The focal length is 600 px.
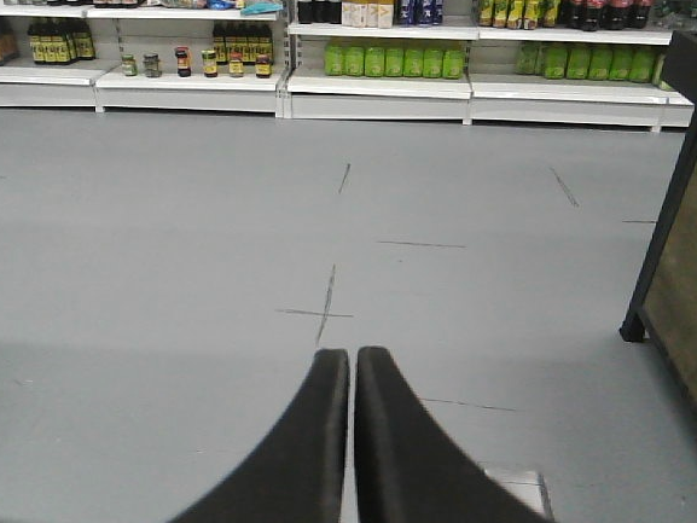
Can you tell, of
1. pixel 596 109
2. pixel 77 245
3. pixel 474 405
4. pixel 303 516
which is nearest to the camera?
pixel 303 516

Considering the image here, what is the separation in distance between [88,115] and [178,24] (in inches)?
26.79

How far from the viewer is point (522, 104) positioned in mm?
2873

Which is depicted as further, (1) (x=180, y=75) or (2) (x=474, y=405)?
(1) (x=180, y=75)

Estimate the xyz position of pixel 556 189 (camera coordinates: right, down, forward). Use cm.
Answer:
(81.4, -28.5, 234.2)

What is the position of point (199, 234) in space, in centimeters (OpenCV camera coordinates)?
(-49.7, -8.9, 199.9)

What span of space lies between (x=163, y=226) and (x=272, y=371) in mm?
835

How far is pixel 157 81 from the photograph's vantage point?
2.98m

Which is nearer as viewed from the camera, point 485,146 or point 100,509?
point 100,509

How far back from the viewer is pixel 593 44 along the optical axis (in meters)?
2.91

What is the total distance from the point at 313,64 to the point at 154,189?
1356mm

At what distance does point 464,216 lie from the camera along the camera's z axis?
2130 mm

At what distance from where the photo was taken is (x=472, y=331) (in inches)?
62.46

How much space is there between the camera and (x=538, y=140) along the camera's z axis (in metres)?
2.78

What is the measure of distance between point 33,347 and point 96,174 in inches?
42.00

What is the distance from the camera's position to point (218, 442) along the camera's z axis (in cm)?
127.3

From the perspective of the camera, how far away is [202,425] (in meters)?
1.31

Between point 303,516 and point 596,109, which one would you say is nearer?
point 303,516

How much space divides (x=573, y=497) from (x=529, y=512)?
1.26 metres

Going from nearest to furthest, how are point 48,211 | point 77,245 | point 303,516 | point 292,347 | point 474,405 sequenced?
point 303,516, point 474,405, point 292,347, point 77,245, point 48,211

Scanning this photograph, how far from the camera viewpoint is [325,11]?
2875 mm

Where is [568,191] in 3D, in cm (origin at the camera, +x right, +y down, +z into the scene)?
(85.4, -27.3, 232.2)

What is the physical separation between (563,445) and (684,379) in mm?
285
